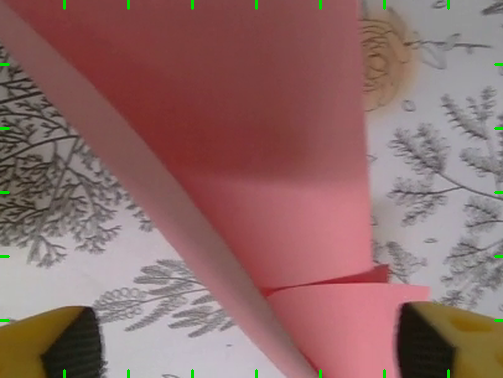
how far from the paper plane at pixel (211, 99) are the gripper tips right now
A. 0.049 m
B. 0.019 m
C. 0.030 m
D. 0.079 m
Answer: A
